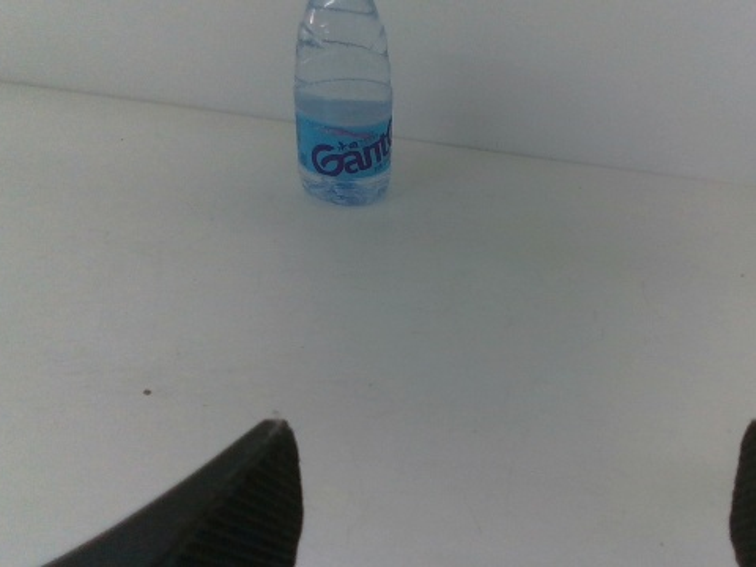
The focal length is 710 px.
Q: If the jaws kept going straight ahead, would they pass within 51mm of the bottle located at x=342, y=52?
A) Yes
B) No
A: B) No
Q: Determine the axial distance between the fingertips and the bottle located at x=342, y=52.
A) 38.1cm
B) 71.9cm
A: A) 38.1cm
